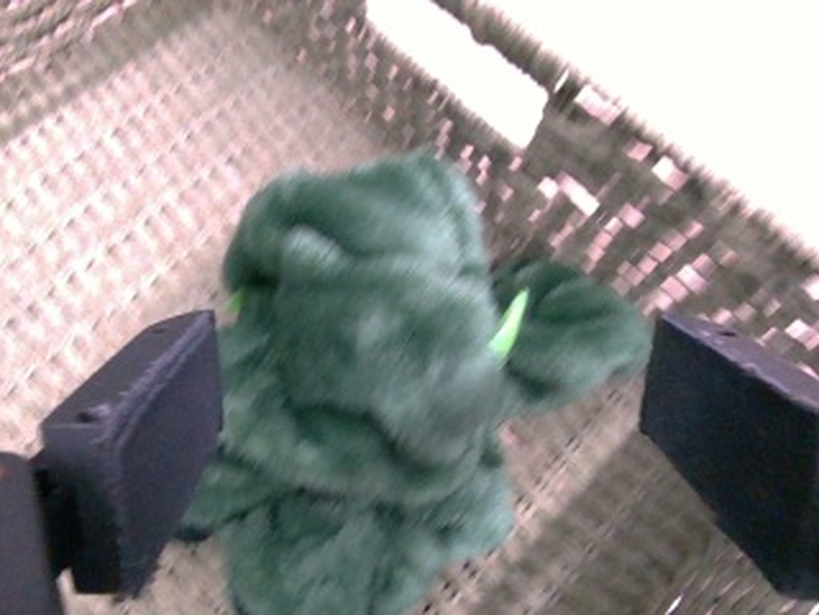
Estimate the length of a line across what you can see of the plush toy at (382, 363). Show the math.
Actual size ~ 13.7 cm
Edge pixels: (225, 562), (480, 240)
Size in the image = sqrt((480 - 225)**2 + (562 - 240)**2) = 411 px
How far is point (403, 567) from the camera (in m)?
0.178
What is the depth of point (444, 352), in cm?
16.0
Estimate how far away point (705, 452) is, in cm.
8.1
